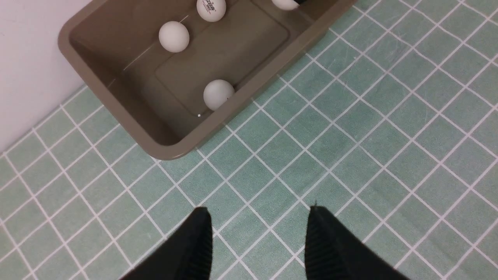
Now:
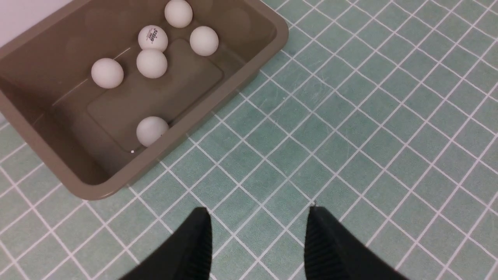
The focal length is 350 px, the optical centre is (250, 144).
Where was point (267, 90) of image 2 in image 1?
[337, 50]
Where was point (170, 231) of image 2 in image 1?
[236, 193]
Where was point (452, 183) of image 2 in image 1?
out of view
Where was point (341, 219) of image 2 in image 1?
[416, 187]
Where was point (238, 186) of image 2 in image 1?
[304, 150]
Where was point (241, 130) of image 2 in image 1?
[308, 93]
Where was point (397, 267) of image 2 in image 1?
[478, 240]
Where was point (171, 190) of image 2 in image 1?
[237, 153]
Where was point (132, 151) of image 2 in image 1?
[199, 115]
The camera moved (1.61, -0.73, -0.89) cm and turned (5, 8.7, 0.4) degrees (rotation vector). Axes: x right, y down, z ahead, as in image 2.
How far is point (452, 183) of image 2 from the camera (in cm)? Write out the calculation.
Same point in image 1: out of view, so can't triangulate
Depth by eye: about 43.7 cm
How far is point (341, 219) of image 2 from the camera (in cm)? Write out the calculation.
Same point in image 1: (416, 187)
Lens distortion: small
With the camera's turn undone = (416, 187) rotated by (-5, -8.7, -0.4) degrees = (357, 214)
Parallax in x = 357 - 341 = 16 px
Pixels from centre = 357 - 250 = 107 px
Depth = (focal length * move right - pixels from centre * move ahead) / parallax = (350 * 1.61 - 107 * (-0.89)) / 16 = (563.5 - (-95.23)) / 16 = 658.73 / 16 = 41.2 cm
